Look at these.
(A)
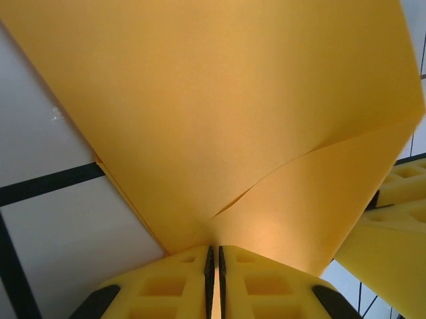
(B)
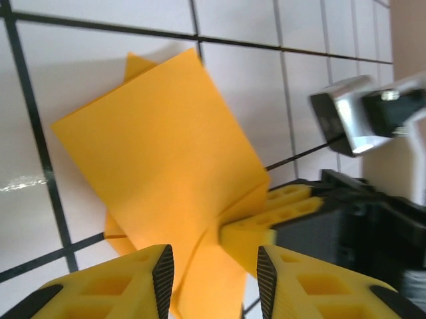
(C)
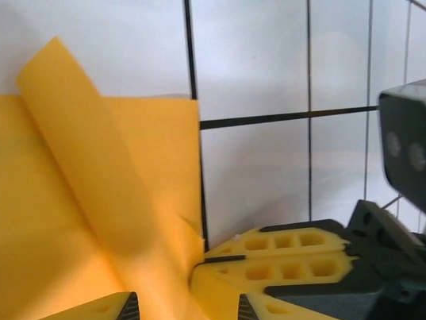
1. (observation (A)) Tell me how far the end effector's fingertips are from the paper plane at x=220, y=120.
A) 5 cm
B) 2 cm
A
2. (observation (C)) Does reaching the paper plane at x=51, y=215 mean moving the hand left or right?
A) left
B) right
A
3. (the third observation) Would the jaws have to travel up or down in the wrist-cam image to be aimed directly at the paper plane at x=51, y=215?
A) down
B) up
B
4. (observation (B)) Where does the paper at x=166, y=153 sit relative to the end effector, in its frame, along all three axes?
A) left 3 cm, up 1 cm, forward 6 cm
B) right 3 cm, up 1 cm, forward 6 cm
A
